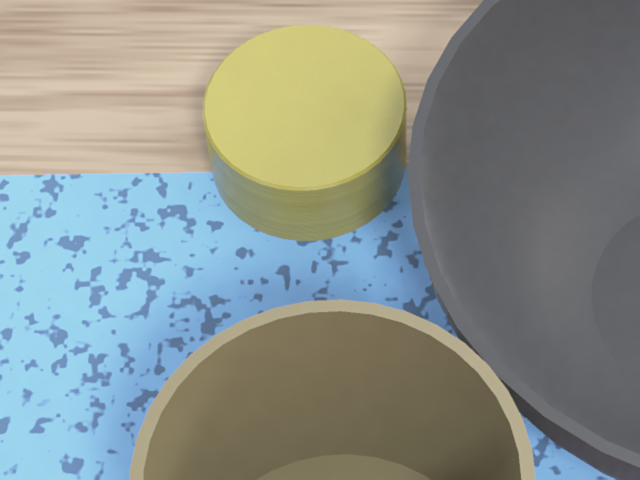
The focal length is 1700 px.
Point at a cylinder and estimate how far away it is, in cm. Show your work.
Pixel: (306, 132)
Endpoints: (305, 25), (305, 240)
Apparent size = 240 - 25 = 215 px
Physical size ≈ 6.3 cm
Distance from the camera = focal length × physical size / apparent size = 1700 × 6.3 / 215 = 49.8 cm
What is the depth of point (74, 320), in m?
0.478
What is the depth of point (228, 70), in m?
0.487
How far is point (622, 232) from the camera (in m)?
0.481
